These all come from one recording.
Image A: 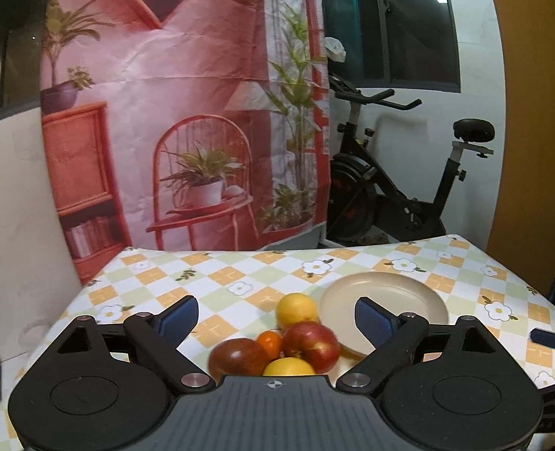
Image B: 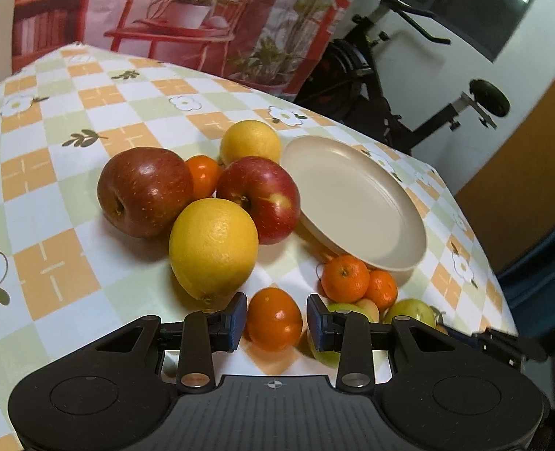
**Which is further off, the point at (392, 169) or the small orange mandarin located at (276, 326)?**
the point at (392, 169)

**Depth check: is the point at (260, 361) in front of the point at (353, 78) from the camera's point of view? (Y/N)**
Y

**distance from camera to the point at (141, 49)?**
0.619 m

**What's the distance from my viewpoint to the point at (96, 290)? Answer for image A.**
0.447 m

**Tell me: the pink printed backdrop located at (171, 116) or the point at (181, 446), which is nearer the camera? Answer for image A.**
the point at (181, 446)

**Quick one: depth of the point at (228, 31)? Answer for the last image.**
0.760 m

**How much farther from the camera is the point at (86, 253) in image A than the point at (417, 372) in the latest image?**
0.642 m

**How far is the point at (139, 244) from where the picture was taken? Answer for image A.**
0.831 m

